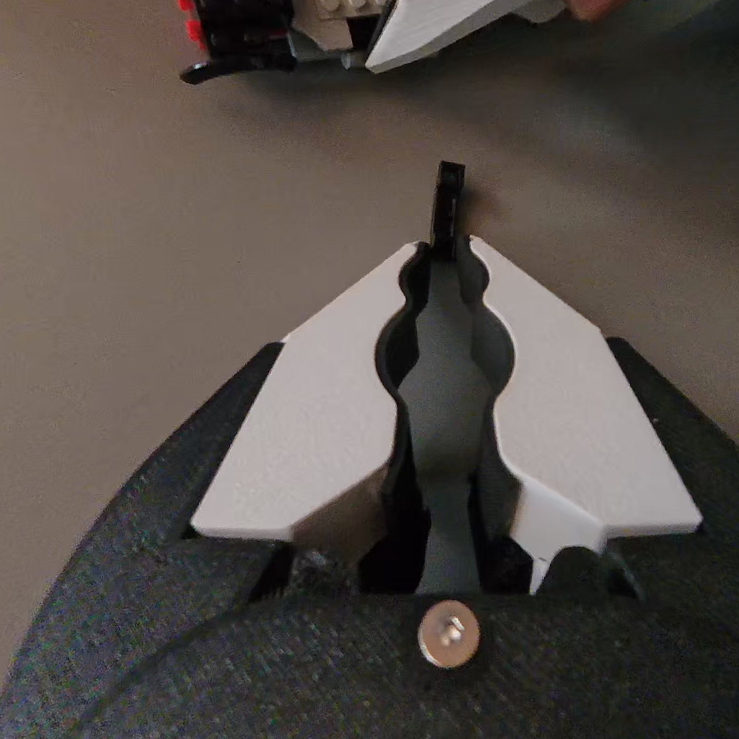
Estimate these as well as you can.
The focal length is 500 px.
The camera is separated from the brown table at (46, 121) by 13.4cm.
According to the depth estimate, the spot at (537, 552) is 7.6cm from the camera.
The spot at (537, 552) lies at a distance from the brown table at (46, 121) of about 15.1cm.
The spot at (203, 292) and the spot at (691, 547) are 12.1cm apart.
